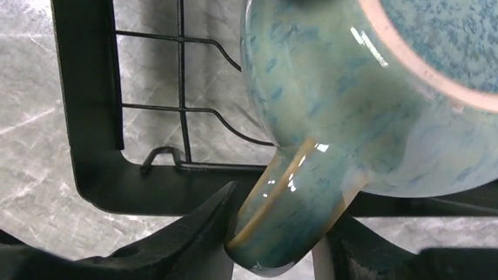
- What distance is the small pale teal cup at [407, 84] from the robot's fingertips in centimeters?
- Distance is 9 centimeters.
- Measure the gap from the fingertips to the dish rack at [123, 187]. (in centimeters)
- 7 centimeters from the fingertips.
